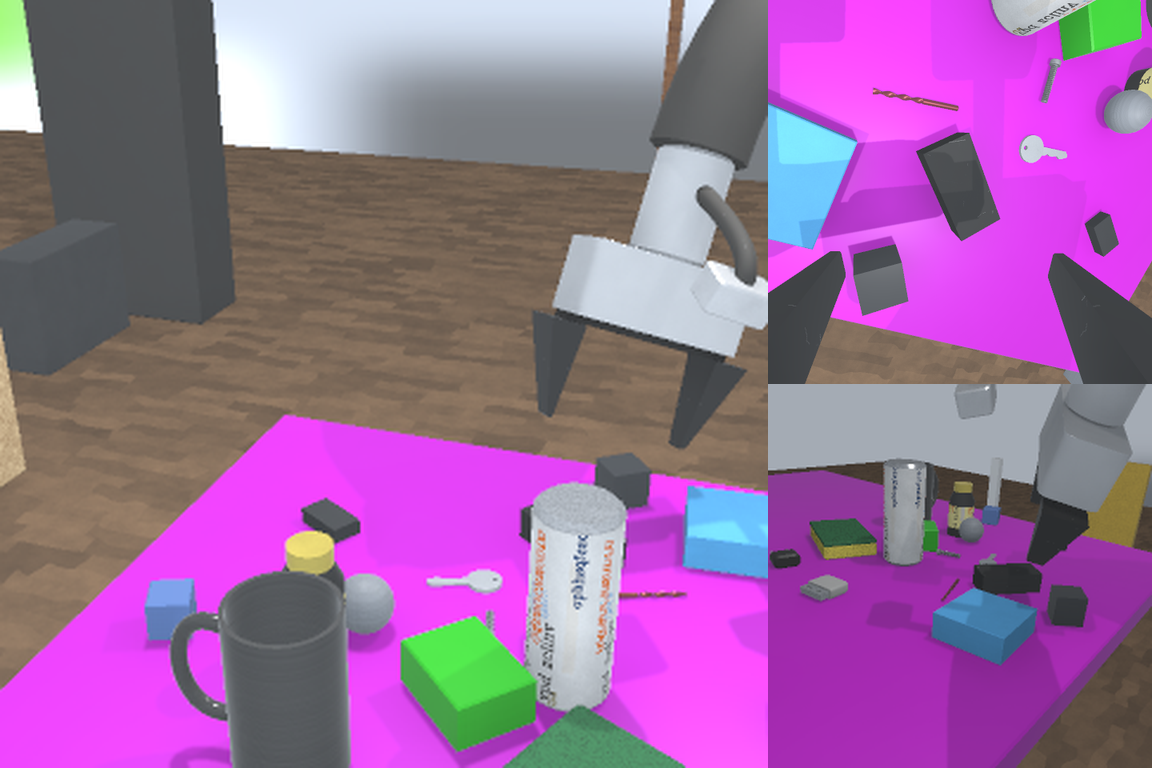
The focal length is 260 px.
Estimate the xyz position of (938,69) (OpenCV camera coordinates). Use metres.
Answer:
(-0.016, -0.092, 0.196)

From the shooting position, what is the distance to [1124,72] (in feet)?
0.855

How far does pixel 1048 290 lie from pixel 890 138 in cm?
23.4

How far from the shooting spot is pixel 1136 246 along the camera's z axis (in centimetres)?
33.1

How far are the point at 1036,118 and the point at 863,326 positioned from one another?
41.96 inches

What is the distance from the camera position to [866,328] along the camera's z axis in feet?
3.327

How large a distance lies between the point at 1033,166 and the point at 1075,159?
50 millimetres

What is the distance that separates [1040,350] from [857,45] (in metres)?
0.355

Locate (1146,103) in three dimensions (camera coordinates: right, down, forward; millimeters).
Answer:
(163, -78, 228)

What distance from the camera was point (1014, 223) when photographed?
25.4 cm

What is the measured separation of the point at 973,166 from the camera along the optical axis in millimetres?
197

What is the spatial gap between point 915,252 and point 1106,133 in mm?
225

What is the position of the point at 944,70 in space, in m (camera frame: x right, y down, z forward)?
(-0.011, -0.092, 0.197)

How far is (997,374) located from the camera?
133.5 cm

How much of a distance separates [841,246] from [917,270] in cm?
6.6

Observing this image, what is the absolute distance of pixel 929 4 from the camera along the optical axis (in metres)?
0.183

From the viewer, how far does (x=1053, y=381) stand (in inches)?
59.69

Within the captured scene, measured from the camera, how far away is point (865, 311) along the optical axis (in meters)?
0.183
